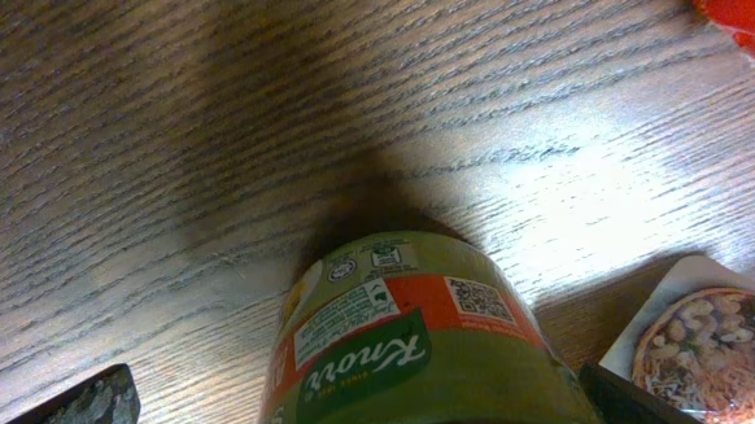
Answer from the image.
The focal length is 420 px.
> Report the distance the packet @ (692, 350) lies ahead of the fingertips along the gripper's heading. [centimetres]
1.4 centimetres
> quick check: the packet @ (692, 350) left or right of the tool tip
Right
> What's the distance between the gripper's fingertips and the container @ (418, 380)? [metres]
0.033 metres
